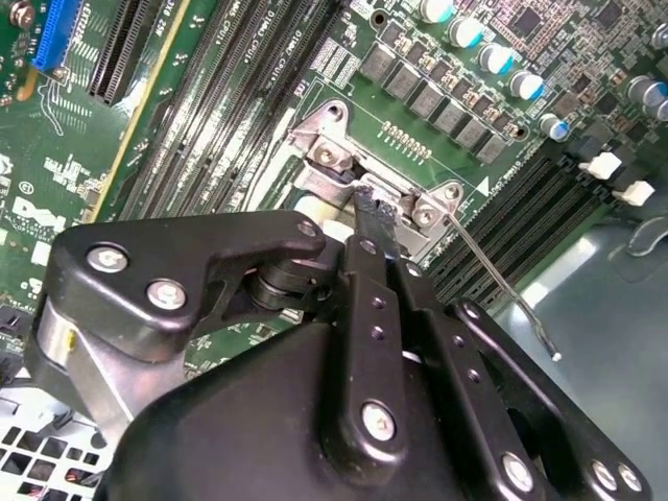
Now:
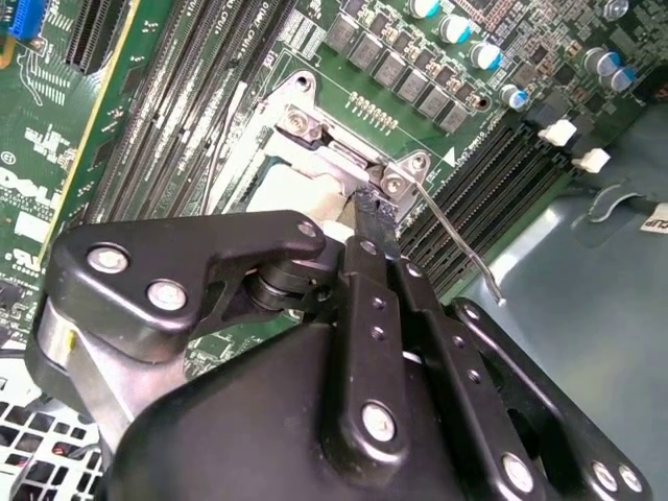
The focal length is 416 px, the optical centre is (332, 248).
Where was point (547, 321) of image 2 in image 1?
[585, 359]
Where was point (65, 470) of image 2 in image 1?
[78, 498]
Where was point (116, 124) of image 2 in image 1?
[141, 157]
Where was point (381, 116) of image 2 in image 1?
[414, 146]
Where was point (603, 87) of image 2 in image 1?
[647, 116]
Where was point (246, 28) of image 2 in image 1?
[278, 57]
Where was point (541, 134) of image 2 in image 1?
[582, 166]
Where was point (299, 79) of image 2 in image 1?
[330, 109]
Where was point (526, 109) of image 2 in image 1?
[565, 139]
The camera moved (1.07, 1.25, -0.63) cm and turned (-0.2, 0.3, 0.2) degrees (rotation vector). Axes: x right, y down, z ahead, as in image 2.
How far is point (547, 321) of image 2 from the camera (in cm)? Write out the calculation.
In image 1: (585, 359)
Lens distortion: small
With the camera's turn undone = (585, 359) rotated by (0.2, -0.3, -0.2) degrees = (582, 356)
Disparity in x = 582 − 547 = 35 px
Pixels from centre = 582 − 332 = 250 px
Depth = (focal length × move right − pixels from centre × move ahead) / disparity = (416 × 1.07 − 250 × (-0.63)) / 35 = (445.12 − (-157.5)) / 35 = 602.62 / 35 = 17.2 cm
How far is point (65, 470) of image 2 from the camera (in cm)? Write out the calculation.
In image 1: (78, 498)
Lens distortion: small
With the camera's turn undone = (78, 498) rotated by (0.2, -0.3, -0.2) degrees = (76, 498)
Disparity in y = 498 − 470 = 28 px
Pixels from centre = 498 − 248 = 250 px
Depth = (focal length × move down − pixels from centre × move ahead) / disparity = (416 × 1.25 − 250 × (-0.63)) / 28 = (520 − (-157.5)) / 28 = 677.5 / 28 = 24.2 cm
